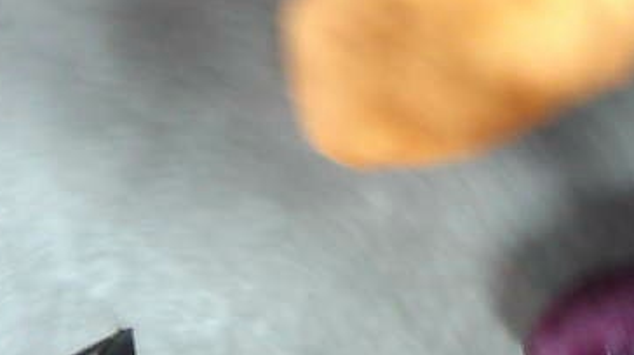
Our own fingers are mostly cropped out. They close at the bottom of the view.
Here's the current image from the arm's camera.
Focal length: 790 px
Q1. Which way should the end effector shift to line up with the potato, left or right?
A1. That's right.

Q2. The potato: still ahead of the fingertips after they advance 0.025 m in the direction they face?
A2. yes

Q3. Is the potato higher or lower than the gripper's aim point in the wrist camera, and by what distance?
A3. It's 0.048 m up.

